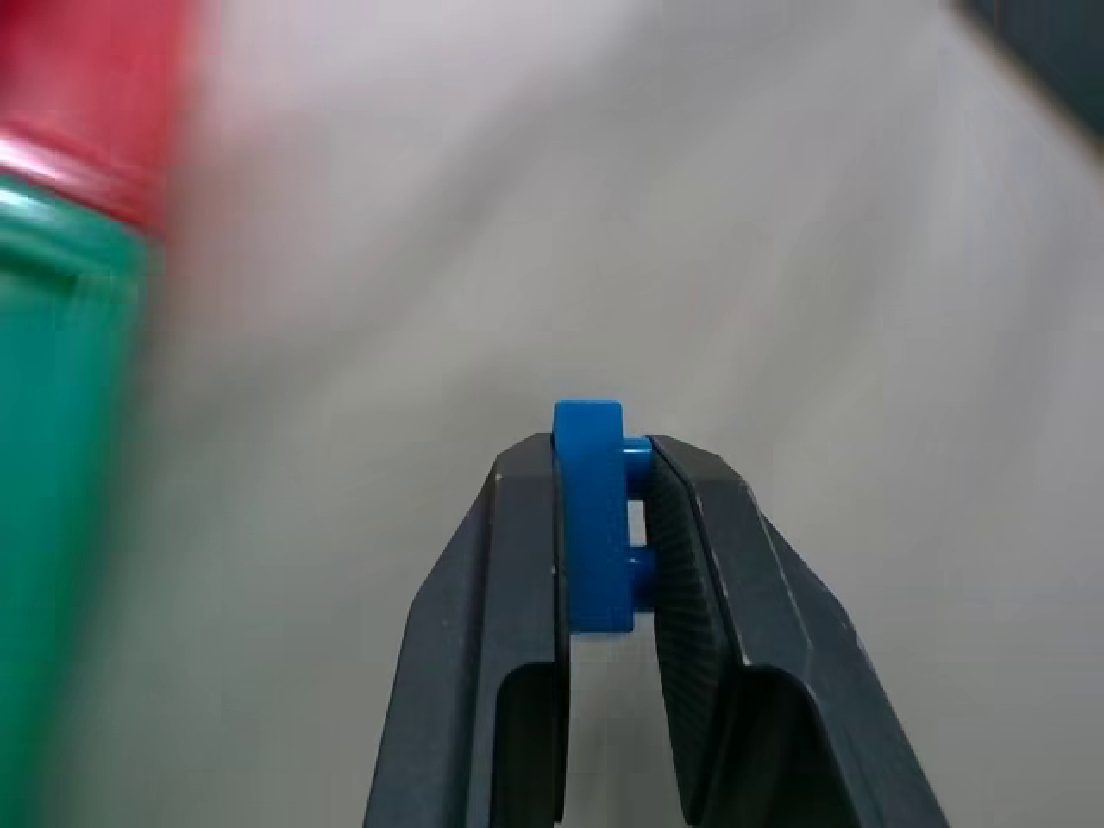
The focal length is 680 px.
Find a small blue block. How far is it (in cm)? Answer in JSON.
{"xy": [594, 516], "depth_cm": 8.8}
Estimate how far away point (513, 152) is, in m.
0.172
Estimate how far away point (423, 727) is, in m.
0.057
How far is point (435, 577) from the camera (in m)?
0.069
